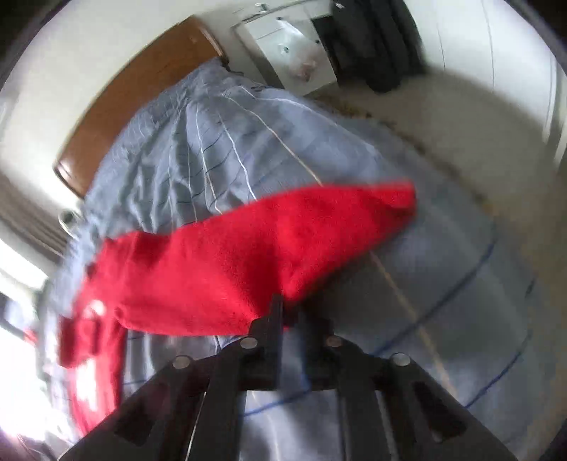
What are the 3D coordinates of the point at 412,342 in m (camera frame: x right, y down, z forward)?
(0.059, 0.046, 0.083)

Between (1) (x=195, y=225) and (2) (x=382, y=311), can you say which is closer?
(2) (x=382, y=311)

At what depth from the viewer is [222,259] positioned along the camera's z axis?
0.501ft

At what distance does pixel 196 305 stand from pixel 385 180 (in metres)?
0.164

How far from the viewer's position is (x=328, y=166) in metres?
0.155

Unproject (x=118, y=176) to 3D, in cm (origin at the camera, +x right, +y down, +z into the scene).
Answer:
(-88.4, -35.8, 85.9)

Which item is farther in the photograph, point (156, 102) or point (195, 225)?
point (156, 102)

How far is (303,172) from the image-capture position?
16.3cm

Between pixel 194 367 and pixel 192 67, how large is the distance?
5.870 ft

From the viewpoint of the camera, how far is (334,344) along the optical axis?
0.247 ft

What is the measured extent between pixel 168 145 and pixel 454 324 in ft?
2.027

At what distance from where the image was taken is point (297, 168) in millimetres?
168

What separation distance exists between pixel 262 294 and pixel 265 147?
0.150m

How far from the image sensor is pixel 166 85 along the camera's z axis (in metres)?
1.092

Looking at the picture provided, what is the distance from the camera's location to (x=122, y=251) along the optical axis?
284mm

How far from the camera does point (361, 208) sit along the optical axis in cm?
11.6

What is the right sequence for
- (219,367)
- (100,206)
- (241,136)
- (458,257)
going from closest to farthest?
(219,367), (458,257), (241,136), (100,206)

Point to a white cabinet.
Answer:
[291,46]
